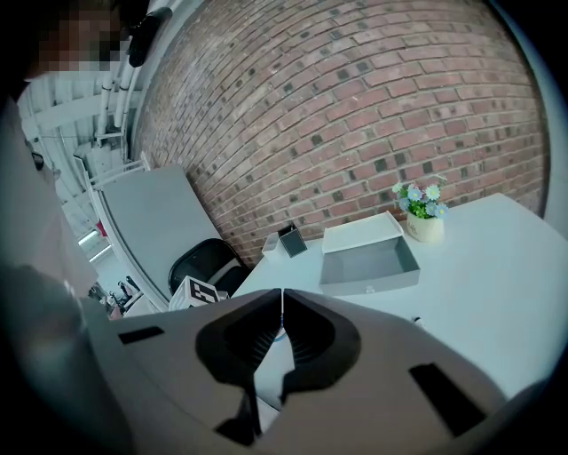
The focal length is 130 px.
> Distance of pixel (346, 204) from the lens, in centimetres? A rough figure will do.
about 52 centimeters
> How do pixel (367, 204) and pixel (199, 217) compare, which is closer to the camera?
pixel (367, 204)
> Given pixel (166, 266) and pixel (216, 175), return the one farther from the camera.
pixel (216, 175)
